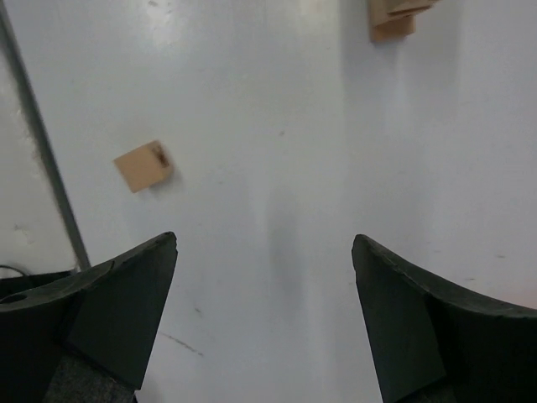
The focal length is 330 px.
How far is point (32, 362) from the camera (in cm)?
6.4
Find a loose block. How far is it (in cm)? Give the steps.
Pixel: (144, 165)
Edges: (123, 178), (168, 155)
Apparent size = sqrt((168 - 123)^2 + (178 - 155)^2) = 51 px
Physical size: about 4.0 cm
Depth = focal length * physical size / apparent size = 330 * 4.0 / 51 = 25.9 cm
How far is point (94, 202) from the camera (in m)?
0.293
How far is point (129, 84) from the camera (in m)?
0.263
